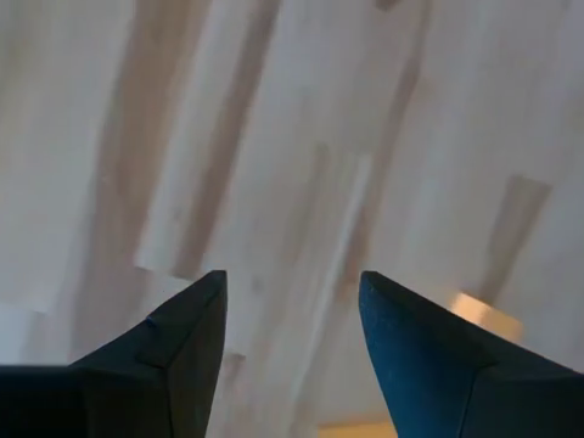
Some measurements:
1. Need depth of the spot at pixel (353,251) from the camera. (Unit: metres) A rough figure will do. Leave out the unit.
0.26
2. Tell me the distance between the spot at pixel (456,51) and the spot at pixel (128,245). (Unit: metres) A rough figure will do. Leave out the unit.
0.25
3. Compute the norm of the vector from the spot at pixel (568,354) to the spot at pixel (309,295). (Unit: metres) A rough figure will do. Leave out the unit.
0.19
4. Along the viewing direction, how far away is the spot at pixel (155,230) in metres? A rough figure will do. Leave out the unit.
0.25
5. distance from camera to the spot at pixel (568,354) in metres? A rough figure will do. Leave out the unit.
0.29
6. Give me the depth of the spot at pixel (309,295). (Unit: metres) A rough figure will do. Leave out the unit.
0.26
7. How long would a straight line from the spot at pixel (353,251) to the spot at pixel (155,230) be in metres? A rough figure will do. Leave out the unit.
0.13
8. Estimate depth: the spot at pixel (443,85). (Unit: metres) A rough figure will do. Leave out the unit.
0.26
